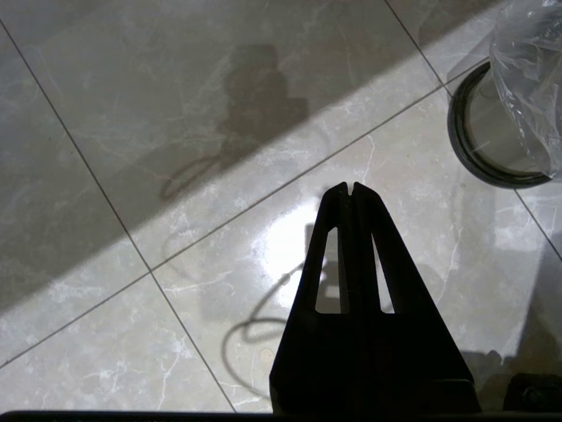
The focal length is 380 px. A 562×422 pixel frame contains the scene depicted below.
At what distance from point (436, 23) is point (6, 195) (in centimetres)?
85.0

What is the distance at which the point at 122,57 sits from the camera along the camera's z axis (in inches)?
29.06

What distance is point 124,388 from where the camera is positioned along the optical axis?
692mm

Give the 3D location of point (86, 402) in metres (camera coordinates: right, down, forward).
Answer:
(-0.322, 0.321, 0.664)

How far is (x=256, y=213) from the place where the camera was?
2.251 ft

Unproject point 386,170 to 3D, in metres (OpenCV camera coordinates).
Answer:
(0.191, -0.073, 0.669)

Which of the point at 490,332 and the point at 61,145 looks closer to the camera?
the point at 490,332

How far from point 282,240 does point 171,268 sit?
0.662ft

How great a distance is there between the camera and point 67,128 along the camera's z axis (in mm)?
737

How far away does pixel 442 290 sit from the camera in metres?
0.639

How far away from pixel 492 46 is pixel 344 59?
0.324 m

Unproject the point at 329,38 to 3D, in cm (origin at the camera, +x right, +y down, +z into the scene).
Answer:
(9.1, -31.8, 70.2)

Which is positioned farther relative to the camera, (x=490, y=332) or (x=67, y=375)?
(x=67, y=375)

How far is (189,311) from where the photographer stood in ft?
2.244

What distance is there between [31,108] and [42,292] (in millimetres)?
336

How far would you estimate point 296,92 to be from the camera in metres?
0.700

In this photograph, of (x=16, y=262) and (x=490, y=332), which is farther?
(x=16, y=262)

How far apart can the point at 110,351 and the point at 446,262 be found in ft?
2.011

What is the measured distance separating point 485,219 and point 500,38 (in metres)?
0.338

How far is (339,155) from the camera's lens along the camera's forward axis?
0.681 metres

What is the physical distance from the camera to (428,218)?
2.144 ft
